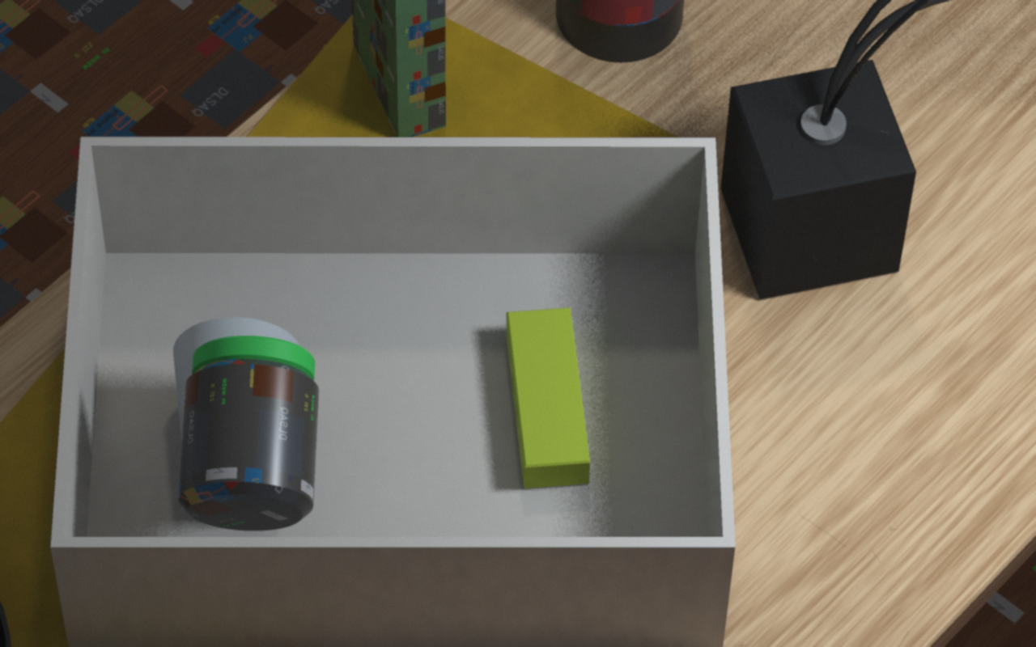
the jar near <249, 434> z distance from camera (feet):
7.1
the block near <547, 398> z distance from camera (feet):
7.6
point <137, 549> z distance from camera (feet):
7.0
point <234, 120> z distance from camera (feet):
11.8
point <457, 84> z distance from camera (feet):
8.2
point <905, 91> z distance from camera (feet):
8.2
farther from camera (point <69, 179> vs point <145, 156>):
point <69, 179>
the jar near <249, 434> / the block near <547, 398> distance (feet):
0.8
